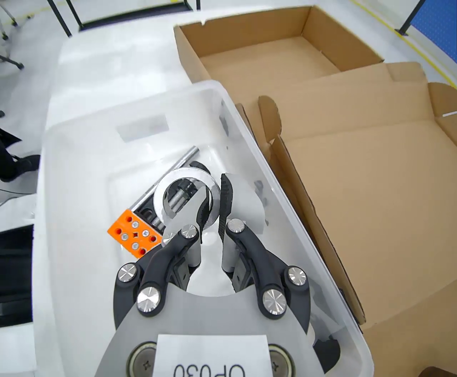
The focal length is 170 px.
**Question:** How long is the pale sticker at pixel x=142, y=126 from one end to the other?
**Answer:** Estimated 5.9 cm.

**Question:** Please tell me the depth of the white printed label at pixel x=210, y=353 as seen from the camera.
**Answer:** Depth: 4.7 cm.

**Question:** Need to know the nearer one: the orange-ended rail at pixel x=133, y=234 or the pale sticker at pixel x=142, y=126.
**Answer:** That would be the orange-ended rail.

